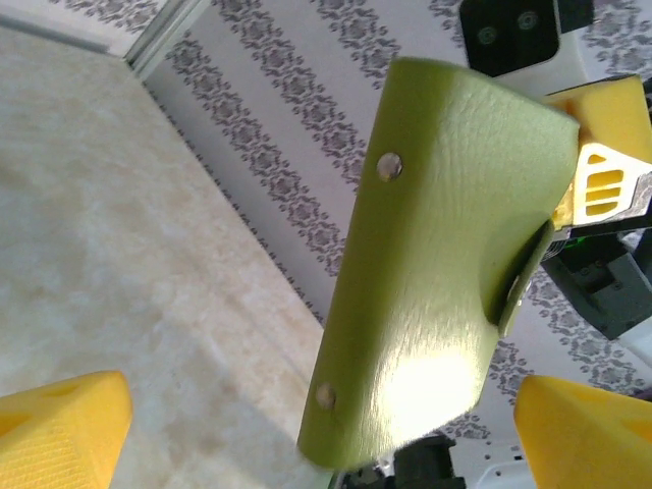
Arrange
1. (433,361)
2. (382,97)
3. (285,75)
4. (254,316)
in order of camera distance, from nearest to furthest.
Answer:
(382,97), (433,361), (254,316), (285,75)

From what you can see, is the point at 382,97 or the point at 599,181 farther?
the point at 599,181

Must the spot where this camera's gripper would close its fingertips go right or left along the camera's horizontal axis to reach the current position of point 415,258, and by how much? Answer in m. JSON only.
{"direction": "right", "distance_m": 0.021}

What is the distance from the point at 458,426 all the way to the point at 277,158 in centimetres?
61.0

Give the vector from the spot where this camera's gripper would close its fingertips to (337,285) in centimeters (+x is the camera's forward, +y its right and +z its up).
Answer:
(0.3, 0.4, 2.5)

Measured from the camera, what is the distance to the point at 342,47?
0.661 m

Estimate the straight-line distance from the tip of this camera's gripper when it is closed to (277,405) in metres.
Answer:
0.439

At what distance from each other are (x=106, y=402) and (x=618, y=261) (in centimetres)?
28.8

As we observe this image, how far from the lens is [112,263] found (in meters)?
0.425

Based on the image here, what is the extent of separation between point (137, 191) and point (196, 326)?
200mm

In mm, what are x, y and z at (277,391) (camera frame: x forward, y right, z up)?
(515, -54, -185)

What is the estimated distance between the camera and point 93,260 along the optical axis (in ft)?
1.337

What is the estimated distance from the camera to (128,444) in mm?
330

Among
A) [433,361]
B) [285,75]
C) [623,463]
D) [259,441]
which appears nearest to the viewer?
[623,463]

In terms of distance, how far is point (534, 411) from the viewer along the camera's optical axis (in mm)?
86

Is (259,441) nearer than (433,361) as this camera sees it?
No

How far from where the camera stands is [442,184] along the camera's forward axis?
0.288 ft

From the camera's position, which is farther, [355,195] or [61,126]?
[355,195]

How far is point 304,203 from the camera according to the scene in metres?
0.744

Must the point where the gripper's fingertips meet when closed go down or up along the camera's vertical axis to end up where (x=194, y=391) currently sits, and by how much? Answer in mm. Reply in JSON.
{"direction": "down", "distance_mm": 114}

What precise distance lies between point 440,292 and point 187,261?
467 mm

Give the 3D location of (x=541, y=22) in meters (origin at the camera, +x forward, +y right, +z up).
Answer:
(0.189, 0.106, 0.107)

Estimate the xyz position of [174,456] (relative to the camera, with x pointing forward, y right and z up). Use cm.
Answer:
(35.5, -12.9, -18.7)

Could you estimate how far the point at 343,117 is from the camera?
687 mm

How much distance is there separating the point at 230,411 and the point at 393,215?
41.0cm

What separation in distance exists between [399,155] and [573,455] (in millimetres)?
67

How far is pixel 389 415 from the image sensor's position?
4.21 inches
